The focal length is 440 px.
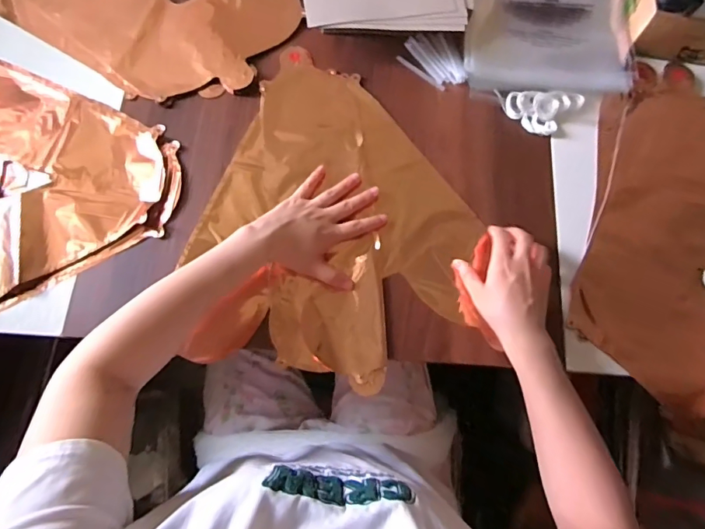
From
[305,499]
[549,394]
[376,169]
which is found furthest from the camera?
[376,169]

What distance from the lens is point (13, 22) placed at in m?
0.637

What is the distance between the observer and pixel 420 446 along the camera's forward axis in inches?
24.01

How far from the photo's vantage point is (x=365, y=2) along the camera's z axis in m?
0.578

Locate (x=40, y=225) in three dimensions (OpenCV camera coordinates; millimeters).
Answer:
(-359, -44, 519)

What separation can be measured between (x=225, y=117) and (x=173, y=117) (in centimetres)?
6.7

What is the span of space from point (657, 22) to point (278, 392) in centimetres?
72.1

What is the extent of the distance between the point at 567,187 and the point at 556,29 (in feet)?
0.734

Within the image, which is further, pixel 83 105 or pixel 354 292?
pixel 83 105

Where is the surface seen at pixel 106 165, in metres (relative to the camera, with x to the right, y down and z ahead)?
(-0.302, -0.122, 0.550)

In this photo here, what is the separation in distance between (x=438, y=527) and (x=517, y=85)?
0.525 meters

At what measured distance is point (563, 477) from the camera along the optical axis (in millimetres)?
420

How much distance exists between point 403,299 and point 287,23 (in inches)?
16.70

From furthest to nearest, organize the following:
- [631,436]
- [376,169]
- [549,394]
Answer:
[631,436], [376,169], [549,394]

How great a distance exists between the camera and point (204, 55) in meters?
0.597

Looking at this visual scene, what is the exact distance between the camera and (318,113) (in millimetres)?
578

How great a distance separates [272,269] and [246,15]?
37.9cm

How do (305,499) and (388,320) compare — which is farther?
(388,320)

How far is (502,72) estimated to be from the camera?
0.581 meters

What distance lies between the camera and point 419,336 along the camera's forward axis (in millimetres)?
490

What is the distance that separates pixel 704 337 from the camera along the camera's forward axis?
0.497 meters

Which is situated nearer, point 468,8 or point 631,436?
point 468,8

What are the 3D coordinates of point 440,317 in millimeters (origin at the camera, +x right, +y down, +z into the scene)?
(98, 58, 491)
